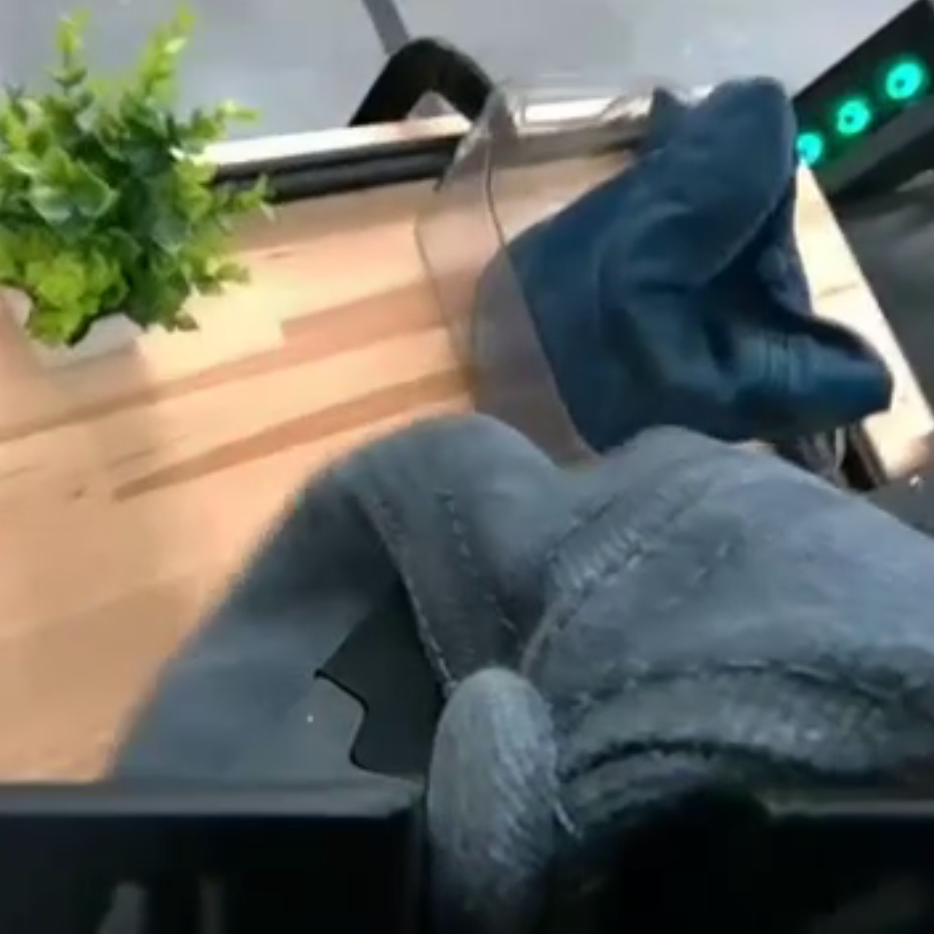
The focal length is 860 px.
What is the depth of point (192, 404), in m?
0.453
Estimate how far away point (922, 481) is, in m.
0.649
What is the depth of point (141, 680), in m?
0.403
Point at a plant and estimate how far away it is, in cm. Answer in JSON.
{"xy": [94, 176], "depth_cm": 30.4}
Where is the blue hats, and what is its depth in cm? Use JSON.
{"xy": [675, 271], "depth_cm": 43.8}
